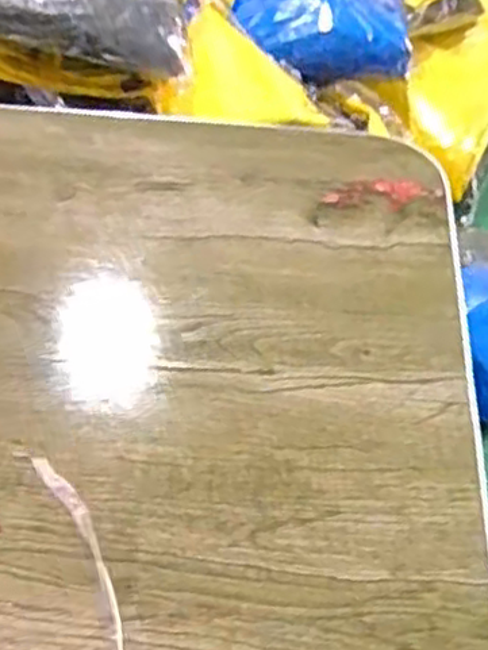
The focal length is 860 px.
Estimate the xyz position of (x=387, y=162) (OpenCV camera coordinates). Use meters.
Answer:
(0.116, -0.131, 0.729)

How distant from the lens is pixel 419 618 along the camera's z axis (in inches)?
19.34

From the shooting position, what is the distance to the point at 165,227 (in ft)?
2.197

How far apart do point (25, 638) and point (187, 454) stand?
0.491ft

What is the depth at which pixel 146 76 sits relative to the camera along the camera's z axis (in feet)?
2.899

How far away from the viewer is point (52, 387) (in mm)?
574

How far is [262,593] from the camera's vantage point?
0.493 m

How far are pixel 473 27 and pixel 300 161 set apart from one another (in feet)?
3.048

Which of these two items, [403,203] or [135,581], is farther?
[403,203]

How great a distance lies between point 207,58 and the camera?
94.4 cm

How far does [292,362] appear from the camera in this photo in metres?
0.599

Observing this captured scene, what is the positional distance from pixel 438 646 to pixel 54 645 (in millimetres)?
216

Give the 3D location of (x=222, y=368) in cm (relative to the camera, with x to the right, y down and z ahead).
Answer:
(-1.5, 3.0, 59.4)

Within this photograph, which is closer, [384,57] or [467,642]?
[467,642]

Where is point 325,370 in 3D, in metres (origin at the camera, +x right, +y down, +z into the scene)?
(0.055, 0.032, 0.596)

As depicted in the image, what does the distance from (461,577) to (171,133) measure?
43.4 cm

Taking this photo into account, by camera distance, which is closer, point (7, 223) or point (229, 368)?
point (229, 368)

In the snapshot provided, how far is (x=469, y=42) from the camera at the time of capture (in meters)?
1.497

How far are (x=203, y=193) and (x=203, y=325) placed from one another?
13.2 centimetres

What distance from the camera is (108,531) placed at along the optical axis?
1.668 ft

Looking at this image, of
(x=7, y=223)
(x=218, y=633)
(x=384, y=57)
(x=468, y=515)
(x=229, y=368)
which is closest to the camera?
(x=218, y=633)

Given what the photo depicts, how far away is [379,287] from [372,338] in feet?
0.164

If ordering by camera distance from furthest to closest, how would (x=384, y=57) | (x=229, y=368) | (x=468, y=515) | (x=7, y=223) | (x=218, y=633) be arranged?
(x=384, y=57), (x=7, y=223), (x=229, y=368), (x=468, y=515), (x=218, y=633)
